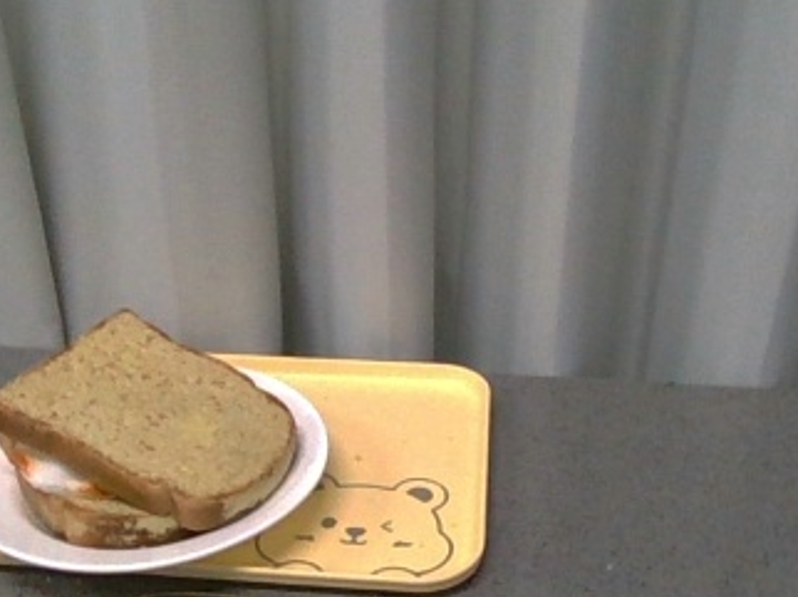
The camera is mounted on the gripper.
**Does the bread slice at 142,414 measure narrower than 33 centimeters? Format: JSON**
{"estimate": true}

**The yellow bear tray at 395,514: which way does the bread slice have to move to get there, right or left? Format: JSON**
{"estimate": "right"}

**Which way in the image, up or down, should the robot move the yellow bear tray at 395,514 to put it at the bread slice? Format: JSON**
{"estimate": "up"}

